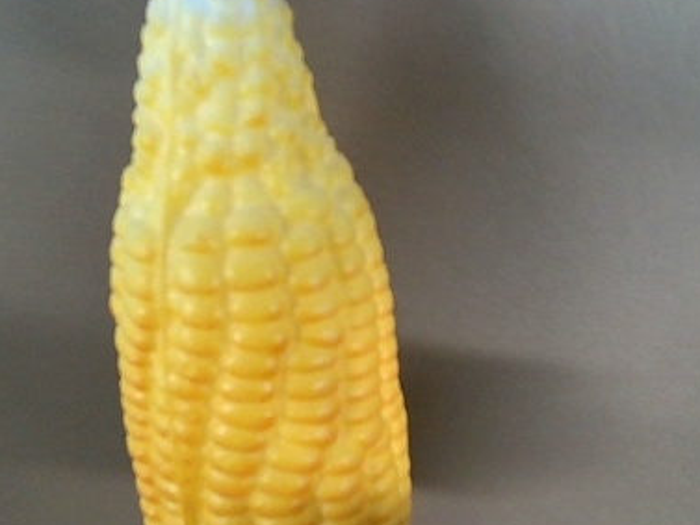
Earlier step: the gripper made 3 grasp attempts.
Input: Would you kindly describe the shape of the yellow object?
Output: It is long and rounded, narrowing towards the top, with rows of small bumps.
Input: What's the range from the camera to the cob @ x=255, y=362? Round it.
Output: 10 cm
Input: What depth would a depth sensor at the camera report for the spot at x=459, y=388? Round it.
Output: 16 cm
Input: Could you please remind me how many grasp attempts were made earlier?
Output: 3 attempts
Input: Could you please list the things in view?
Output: A corn cob, plain grey background
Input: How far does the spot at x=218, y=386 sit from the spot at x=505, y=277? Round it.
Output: 7 cm
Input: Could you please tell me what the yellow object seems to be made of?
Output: Possibly plastic
